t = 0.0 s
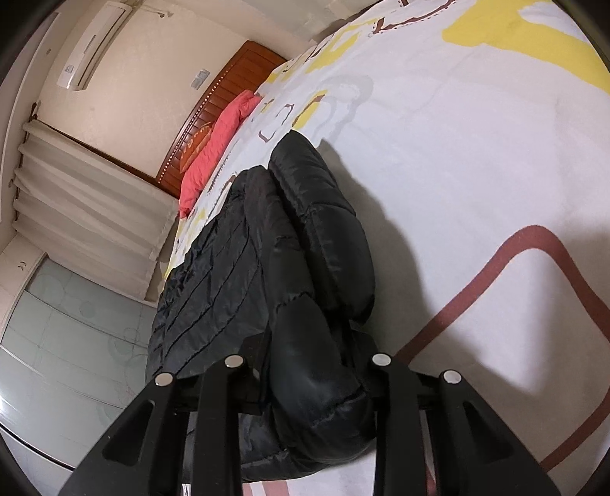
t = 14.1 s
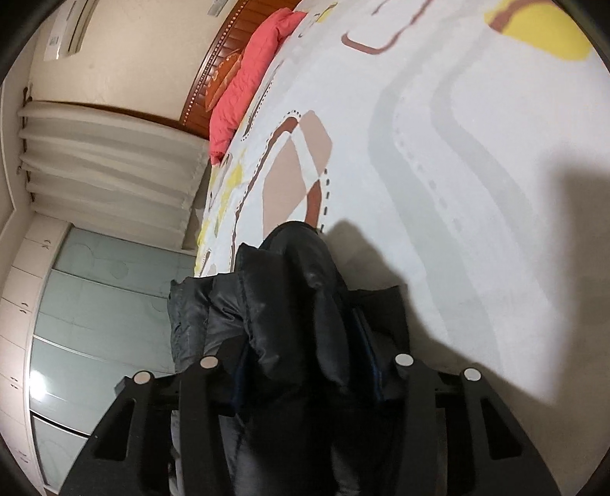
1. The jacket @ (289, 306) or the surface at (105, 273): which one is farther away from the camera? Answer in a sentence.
As for the jacket @ (289, 306) and the surface at (105, 273), the farther away is the surface at (105, 273).
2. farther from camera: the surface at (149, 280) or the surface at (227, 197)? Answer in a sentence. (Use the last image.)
Between the surface at (149, 280) and the surface at (227, 197), the more distant from the lens is the surface at (149, 280).
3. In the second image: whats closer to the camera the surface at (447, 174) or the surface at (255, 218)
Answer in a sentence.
Comparing how far the surface at (447, 174) and the surface at (255, 218) are from the camera, the nearer is the surface at (447, 174).
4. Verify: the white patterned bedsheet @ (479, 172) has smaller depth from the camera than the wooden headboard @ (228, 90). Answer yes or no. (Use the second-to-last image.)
yes
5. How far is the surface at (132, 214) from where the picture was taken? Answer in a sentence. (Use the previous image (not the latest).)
The surface at (132, 214) appears at a camera distance of 166.3 cm.
